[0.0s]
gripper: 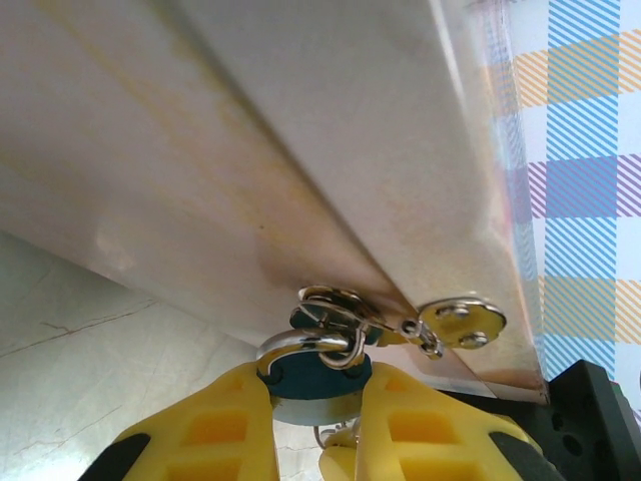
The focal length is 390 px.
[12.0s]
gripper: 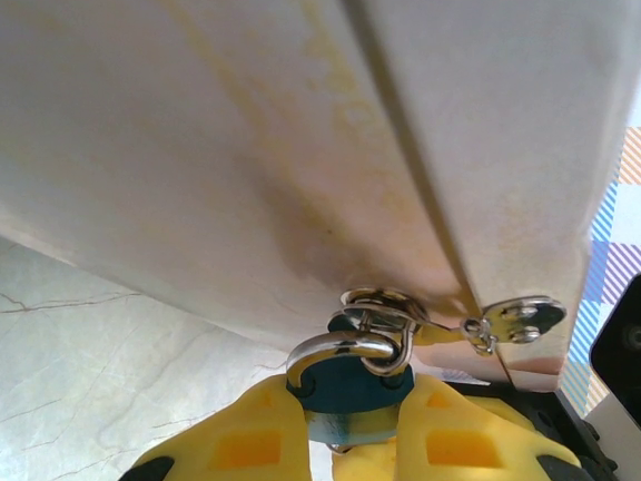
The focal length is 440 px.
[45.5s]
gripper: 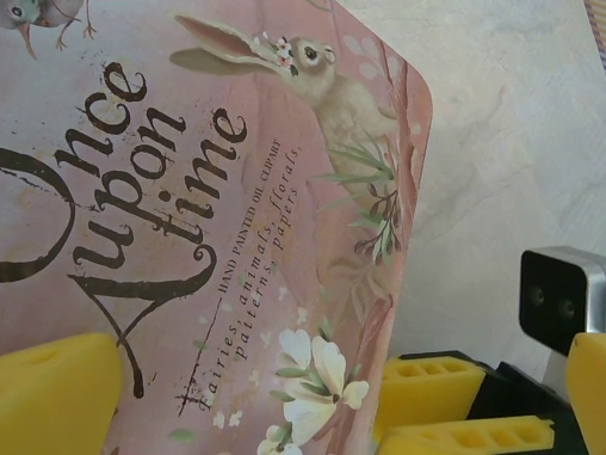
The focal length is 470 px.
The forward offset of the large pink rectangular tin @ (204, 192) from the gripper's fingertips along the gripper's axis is four centimetres.
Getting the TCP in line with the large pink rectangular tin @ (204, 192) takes three centimetres to the left and two centimetres up.
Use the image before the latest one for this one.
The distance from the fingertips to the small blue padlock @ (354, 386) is one centimetre.
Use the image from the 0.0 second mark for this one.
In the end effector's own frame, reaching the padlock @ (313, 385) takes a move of zero centimetres to the left, one centimetre up and one centimetre back.
